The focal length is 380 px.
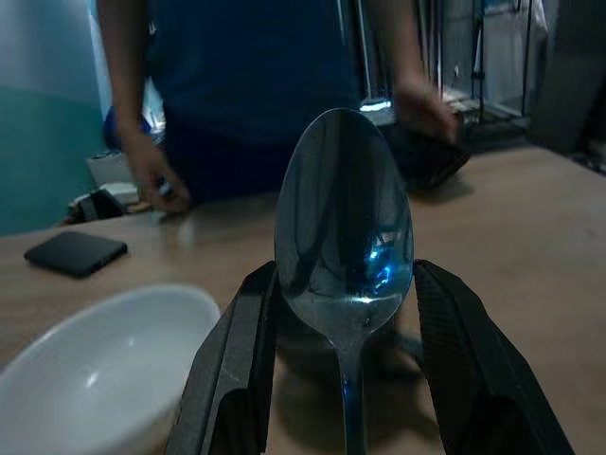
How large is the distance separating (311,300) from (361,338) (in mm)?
16

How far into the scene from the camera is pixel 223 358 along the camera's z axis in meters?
0.07

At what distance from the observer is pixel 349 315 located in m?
0.10

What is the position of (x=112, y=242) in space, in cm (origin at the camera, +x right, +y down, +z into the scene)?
(-25.1, 2.6, 50.3)

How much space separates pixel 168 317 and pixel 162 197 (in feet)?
1.01

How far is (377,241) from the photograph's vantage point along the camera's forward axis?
10.9 cm

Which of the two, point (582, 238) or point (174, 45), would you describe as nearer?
point (582, 238)

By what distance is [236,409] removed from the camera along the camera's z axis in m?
0.07

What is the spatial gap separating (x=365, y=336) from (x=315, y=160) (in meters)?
0.05

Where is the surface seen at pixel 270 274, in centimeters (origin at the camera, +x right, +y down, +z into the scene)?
(-0.9, 1.4, 10.5)

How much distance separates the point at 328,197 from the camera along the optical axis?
0.358 feet

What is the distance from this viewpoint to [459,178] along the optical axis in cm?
46.2

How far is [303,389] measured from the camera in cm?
22.4

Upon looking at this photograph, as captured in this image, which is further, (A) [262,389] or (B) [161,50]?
(B) [161,50]

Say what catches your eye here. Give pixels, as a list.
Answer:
- metal spoon (345,227)

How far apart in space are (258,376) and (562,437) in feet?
0.16

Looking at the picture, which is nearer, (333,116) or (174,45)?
(333,116)

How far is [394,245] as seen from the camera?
0.11 meters
